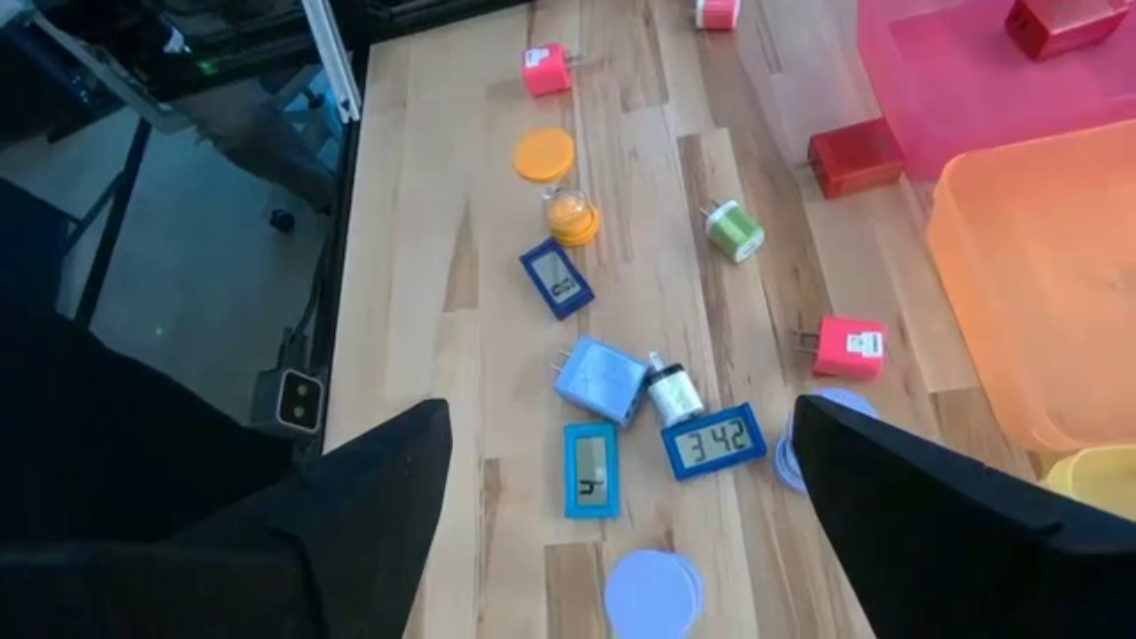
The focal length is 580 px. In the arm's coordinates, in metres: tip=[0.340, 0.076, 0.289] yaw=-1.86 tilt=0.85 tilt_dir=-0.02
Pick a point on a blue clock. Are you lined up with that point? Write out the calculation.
Blue clock: at (712, 442)
Where the gripper would land if lowered vertically: (726, 544)
Error right in the image ≈ -0.002 m
Error up in the image ≈ 0.063 m
Image right, in the arm's axes = (cos(yaw), sin(yaw)) = (cos(-1.86), sin(-1.86)) = (-0.285, -0.958)
Image up, in the arm's axes = (-sin(yaw), cos(yaw)) = (0.958, -0.285)
Move = error right × image right + error up × image up = -0.002 × (-0.285, -0.958) + 0.063 × (0.958, -0.285) = (0.061, -0.016) m
Target = tip + move = (0.340, 0.076) + (0.061, -0.016) = (0.401, 0.060) m
Distance to move = √(0.061² + (-0.016)²) = 0.063 m
Lined up (within 0.02 m)? 0.063 ≥ 0.02, so no
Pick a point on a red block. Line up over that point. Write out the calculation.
Red block: at (854, 151)
Where the gripper would land if lowered vertically: (726, 544)
Error right in the image ≈ 0.122 m
Error up in the image ≈ 0.269 m
Image right, in the arm's axes = (cos(yaw), sin(yaw)) = (cos(-1.86), sin(-1.86)) = (-0.285, -0.958)
Image up, in the arm's axes = (-sin(yaw), cos(yaw)) = (0.958, -0.285)
Move = error right × image right + error up × image up = 0.122 × (-0.285, -0.958) + 0.269 × (0.958, -0.285) = (0.223, -0.194) m
Target = tip + move = (0.340, 0.076) + (0.223, -0.194) = (0.563, -0.118) m
Distance to move = √(0.223² + (-0.194)²) = 0.296 m
Lined up before the move (within 0.02 m)? 0.296 ≥ 0.02, so no
